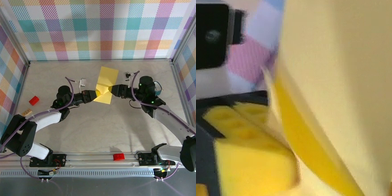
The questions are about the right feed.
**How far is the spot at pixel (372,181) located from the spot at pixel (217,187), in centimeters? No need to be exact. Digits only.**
9

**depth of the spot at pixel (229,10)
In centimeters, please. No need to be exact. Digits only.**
21

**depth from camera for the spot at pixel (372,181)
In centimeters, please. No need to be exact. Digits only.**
9

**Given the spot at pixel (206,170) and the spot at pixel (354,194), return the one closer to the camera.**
spot at pixel (354,194)

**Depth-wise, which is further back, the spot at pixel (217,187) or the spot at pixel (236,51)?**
spot at pixel (236,51)

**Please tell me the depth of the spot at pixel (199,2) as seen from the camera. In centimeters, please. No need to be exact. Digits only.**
20

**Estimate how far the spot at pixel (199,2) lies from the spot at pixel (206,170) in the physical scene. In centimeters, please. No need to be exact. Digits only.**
9

